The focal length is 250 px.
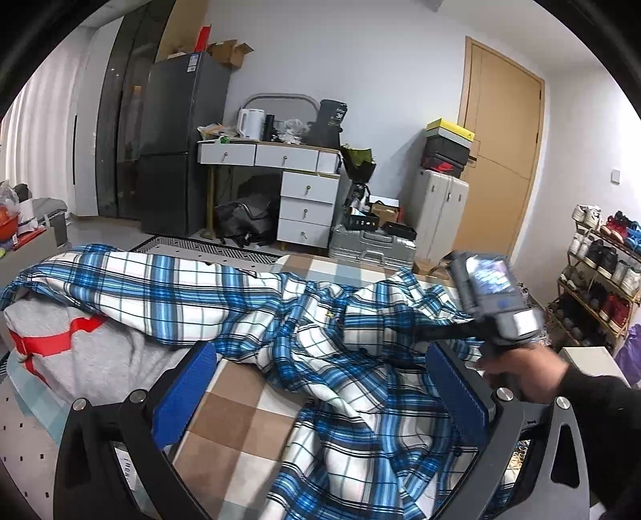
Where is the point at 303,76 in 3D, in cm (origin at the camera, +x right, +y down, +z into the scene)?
(-12.7, -147.5, 140.2)

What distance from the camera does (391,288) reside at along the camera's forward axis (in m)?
0.460

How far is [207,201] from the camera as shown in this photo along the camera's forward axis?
158.1 centimetres

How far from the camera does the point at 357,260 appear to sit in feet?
4.266

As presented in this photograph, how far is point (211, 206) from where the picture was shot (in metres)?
1.594

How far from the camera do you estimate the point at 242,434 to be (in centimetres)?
21.8

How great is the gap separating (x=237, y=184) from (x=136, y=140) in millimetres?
954

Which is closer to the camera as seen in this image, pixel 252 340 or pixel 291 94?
pixel 252 340

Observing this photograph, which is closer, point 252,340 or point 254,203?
point 252,340

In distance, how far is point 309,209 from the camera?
4.747 feet

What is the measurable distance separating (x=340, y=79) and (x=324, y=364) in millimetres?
1897

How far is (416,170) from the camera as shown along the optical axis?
1639mm

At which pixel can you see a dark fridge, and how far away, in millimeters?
[176, 148], 1274 millimeters

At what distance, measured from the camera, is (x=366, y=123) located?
5.030 feet

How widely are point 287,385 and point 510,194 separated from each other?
223.8cm

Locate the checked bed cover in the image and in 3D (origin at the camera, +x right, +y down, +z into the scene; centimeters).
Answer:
(240, 424), at (-9.0, 17.0, 22.8)

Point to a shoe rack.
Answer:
(597,272)

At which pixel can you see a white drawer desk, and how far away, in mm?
(288, 176), 1354 mm

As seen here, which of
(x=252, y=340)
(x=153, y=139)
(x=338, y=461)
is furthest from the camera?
(x=153, y=139)

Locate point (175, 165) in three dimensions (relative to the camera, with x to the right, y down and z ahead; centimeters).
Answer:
(-97.5, -72.8, 132.9)

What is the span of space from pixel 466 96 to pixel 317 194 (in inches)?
57.52
